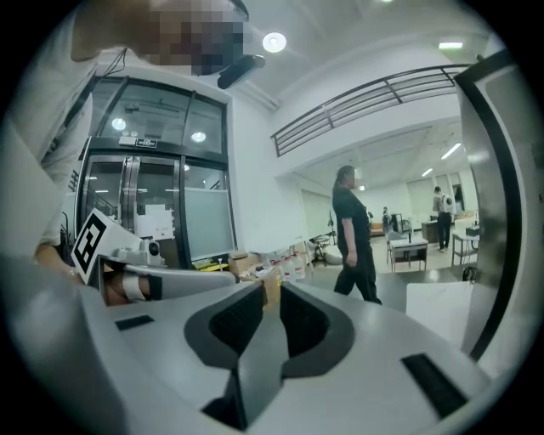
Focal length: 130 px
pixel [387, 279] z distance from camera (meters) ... 1.57
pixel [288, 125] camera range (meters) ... 2.98
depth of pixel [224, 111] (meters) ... 2.70
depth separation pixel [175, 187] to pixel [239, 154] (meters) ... 0.74
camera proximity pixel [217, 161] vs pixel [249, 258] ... pixel [249, 258]
